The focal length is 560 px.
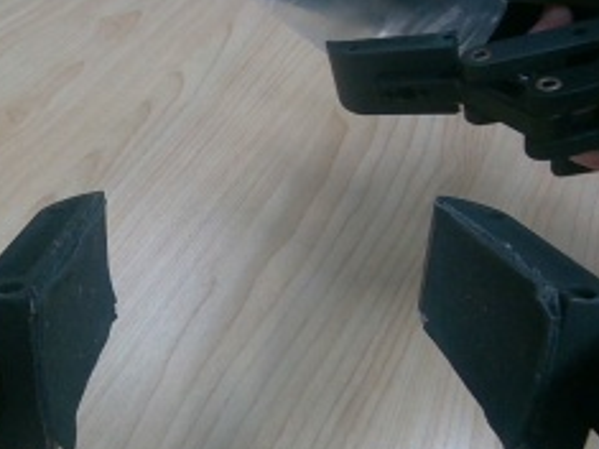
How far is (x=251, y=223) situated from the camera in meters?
0.27

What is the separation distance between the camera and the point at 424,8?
7.00 inches

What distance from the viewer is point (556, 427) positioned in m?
0.08

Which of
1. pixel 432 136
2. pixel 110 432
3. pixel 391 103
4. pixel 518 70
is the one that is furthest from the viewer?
pixel 432 136

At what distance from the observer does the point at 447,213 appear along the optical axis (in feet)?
0.33

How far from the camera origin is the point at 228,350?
221 millimetres

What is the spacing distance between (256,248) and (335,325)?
50mm

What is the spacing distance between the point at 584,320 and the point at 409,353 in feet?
0.53

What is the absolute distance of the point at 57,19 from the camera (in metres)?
0.36

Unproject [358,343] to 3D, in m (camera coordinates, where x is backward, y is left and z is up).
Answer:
(-0.232, -0.023, -0.048)

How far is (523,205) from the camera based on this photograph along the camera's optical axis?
0.29m

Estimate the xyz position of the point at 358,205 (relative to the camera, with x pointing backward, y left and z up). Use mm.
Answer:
(-280, -28, 9)

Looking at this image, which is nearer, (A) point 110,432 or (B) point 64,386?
(B) point 64,386

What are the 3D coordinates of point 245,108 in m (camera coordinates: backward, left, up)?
(-0.318, 0.031, 0.067)

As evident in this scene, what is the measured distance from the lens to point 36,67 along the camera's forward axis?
1.053 ft

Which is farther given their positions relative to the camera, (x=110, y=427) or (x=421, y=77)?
(x=110, y=427)

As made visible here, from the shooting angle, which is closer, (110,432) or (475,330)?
(475,330)

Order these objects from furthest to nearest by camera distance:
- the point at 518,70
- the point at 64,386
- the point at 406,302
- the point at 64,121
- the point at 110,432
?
the point at 64,121 > the point at 406,302 > the point at 110,432 > the point at 518,70 > the point at 64,386

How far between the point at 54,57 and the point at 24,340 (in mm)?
312

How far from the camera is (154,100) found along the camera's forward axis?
1.028ft

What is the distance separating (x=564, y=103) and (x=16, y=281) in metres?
0.12

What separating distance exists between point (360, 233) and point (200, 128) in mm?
106

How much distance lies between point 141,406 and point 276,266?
0.277ft
